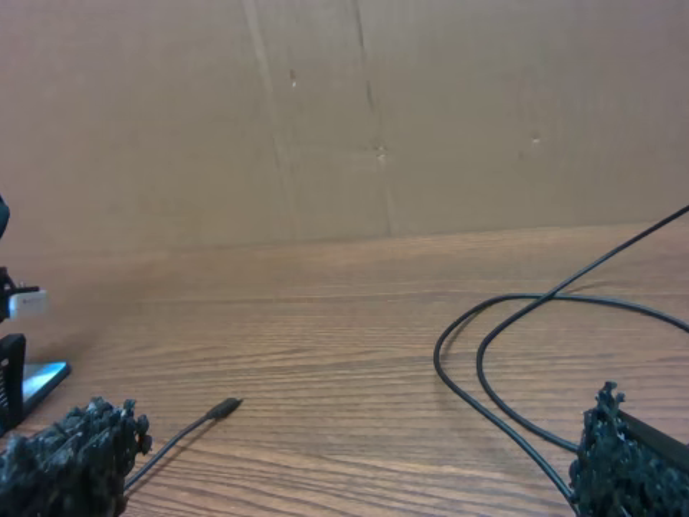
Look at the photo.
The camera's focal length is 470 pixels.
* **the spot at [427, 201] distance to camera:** 24.4 in
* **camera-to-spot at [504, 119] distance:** 21.4 in
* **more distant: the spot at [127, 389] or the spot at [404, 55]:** the spot at [404, 55]
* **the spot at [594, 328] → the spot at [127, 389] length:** 16.9 in
